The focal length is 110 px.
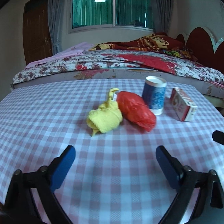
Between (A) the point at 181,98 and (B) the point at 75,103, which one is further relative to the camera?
(B) the point at 75,103

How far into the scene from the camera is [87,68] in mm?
496

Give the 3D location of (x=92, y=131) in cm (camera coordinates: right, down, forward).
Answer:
(-3.9, 3.9, 20.6)

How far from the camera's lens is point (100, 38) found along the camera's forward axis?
1.538m

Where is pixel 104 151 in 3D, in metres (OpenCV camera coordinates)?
(-0.014, 0.071, 0.179)

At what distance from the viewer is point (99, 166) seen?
155mm

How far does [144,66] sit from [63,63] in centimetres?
43.9

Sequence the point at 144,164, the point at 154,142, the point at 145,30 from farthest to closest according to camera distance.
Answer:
the point at 145,30 → the point at 154,142 → the point at 144,164

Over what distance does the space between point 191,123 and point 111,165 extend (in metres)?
0.232

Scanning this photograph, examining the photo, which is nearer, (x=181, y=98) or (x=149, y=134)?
(x=149, y=134)

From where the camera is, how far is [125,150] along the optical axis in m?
0.180

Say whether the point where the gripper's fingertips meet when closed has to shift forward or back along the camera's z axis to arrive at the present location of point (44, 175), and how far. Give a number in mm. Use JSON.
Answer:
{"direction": "back", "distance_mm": 72}

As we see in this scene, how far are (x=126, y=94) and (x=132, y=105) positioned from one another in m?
0.028

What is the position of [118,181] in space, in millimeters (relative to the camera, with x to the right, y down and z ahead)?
(9, 104, 134)

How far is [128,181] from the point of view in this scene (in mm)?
133

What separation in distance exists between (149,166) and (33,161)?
21.9 centimetres

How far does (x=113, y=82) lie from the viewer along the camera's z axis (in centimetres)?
42.9

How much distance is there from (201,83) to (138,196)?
0.746 m

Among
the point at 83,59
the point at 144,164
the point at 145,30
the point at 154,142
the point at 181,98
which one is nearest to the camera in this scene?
the point at 144,164

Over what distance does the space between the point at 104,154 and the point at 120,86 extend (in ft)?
0.940

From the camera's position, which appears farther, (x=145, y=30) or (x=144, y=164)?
(x=145, y=30)

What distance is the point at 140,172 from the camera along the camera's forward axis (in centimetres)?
14.3

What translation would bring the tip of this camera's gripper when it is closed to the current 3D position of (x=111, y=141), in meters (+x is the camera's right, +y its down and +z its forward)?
(-0.005, 0.014, 0.070)

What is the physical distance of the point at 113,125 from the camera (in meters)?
0.205

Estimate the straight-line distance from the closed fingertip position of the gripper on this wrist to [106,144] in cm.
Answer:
6.6

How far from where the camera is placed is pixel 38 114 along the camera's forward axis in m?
0.269

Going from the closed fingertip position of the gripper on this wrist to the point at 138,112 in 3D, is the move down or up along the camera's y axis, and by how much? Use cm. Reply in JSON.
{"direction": "up", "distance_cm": 4.1}
